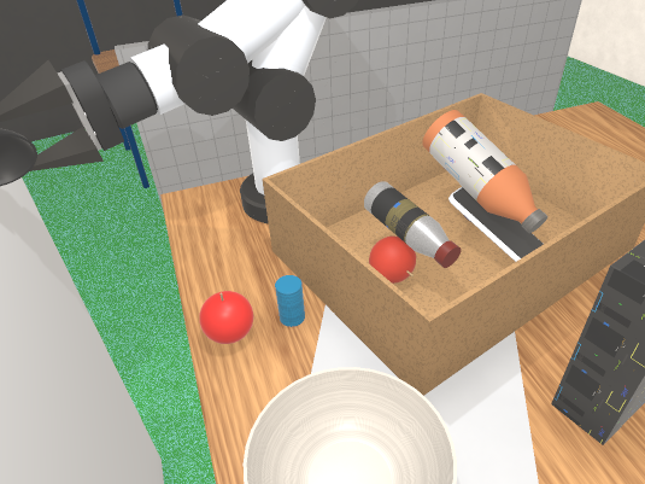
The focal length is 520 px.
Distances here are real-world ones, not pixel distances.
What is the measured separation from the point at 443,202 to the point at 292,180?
0.257 meters

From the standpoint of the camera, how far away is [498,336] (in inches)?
22.76

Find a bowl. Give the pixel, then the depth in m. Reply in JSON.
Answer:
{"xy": [350, 461], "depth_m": 0.484}

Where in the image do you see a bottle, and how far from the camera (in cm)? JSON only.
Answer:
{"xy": [410, 223], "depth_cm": 61.5}

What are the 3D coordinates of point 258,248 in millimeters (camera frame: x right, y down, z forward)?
(-91, 9, 741)

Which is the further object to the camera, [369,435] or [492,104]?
[492,104]

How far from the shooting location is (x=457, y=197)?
66.7 centimetres

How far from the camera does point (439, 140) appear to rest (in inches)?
26.63

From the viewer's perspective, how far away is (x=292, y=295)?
1.935ft

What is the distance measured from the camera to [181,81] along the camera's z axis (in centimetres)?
59.2

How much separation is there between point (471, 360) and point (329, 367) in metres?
0.158

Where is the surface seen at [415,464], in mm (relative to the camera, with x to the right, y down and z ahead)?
(85, 203, 469)

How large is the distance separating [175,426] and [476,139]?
44.05 inches

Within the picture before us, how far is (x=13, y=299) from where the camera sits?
2.043ft

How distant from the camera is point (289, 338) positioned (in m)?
0.610

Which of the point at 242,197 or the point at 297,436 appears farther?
the point at 242,197

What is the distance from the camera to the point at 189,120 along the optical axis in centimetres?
93.4

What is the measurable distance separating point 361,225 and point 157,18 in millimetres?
2311
